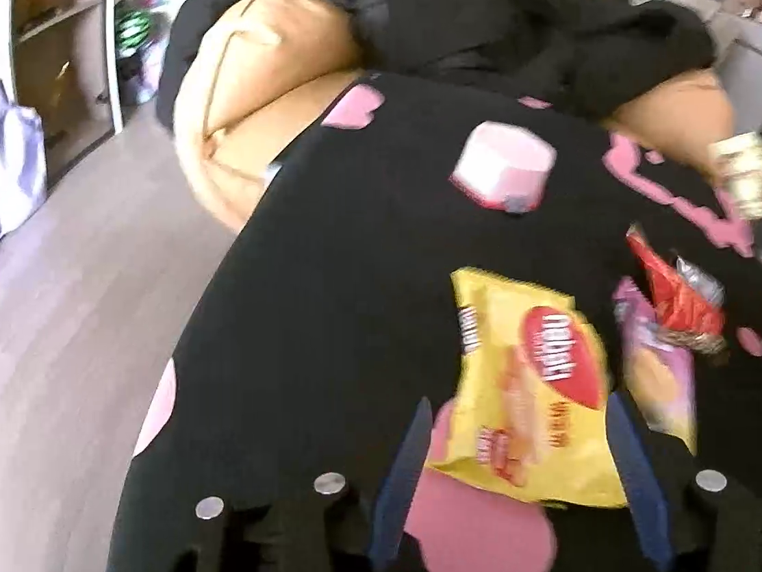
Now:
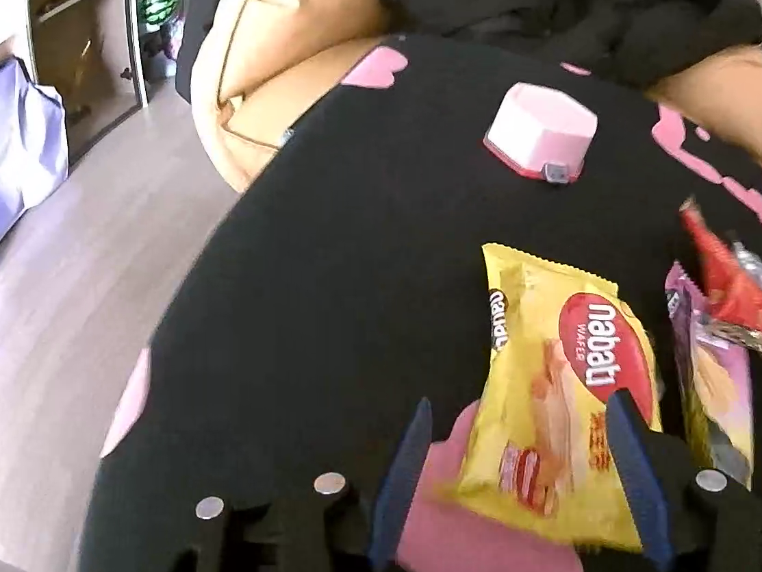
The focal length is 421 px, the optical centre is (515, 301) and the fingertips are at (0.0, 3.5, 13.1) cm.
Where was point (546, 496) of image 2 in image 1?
[516, 467]
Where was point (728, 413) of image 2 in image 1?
[673, 404]
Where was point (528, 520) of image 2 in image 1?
[502, 487]
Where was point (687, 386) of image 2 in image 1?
[634, 380]
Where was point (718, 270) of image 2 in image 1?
[663, 284]
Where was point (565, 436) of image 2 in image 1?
[528, 420]
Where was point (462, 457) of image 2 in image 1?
[445, 439]
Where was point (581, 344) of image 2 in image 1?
[538, 349]
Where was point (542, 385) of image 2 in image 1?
[507, 381]
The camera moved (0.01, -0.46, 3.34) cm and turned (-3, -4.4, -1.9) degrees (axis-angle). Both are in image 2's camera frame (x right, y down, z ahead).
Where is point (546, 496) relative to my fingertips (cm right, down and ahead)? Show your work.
Same point in image 1: (516, 467)
Lens distortion: too large to triangulate
Estimated depth ≈ 11.7 cm
Right of the camera ≈ 0.9 cm
Down from the camera ≈ 5.9 cm
From the fingertips = (right, down, depth) − fingertips = (0.9, 5.9, 11.7) − (0.0, 3.5, 13.1) = (0.9, 2.4, -1.4) cm
Between the fingers? no
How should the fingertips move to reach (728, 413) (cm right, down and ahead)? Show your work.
Same point in image 1: (673, 404)
Lens distortion: too large to triangulate
Estimated depth ≈ 16.0 cm
Right of the camera ≈ 9.2 cm
Down from the camera ≈ 4.8 cm
From the fingertips = (right, down, depth) − fingertips = (9.2, 4.8, 16.0) − (0.0, 3.5, 13.1) = (9.2, 1.3, 2.9) cm
Between the fingers? no
